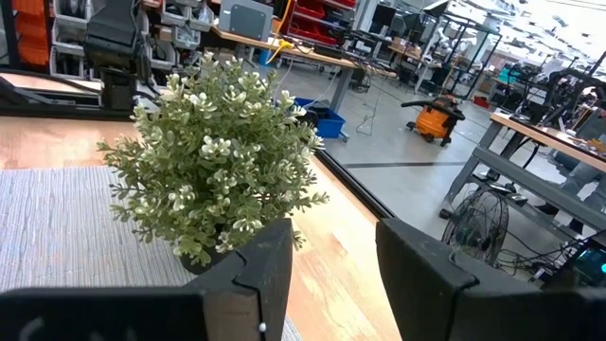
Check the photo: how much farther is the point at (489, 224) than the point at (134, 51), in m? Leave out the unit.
1.21

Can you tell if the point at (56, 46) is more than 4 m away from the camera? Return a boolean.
false

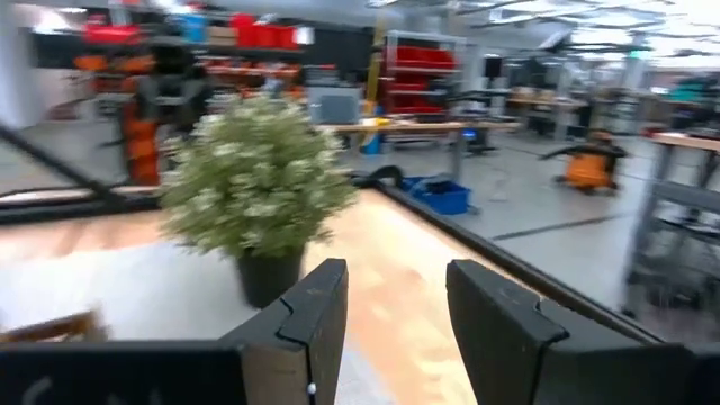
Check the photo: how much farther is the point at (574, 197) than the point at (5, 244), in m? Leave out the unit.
3.03

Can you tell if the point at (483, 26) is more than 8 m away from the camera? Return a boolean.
false

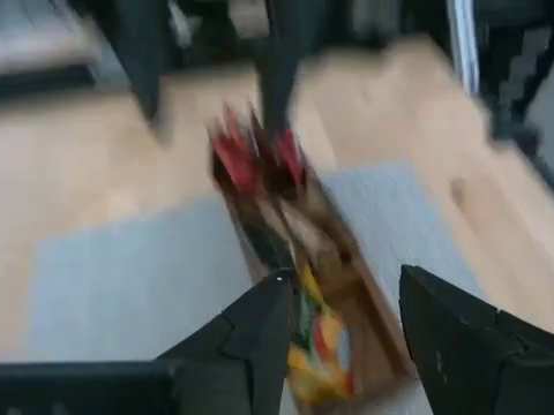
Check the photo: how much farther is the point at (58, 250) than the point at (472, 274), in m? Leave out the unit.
0.05

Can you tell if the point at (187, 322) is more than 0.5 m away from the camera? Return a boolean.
false

